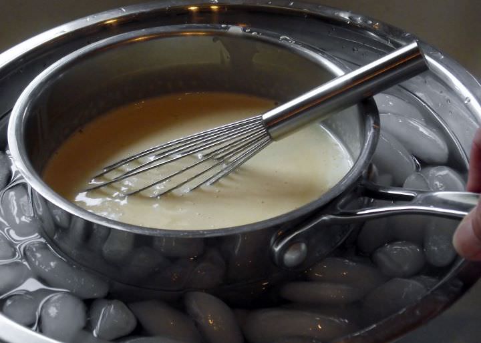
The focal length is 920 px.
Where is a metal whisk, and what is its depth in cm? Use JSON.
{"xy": [258, 130], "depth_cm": 50.1}
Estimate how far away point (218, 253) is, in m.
0.425
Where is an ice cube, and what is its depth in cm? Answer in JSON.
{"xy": [63, 273], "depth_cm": 44.7}
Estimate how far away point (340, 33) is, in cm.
57.9
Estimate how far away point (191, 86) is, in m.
0.594
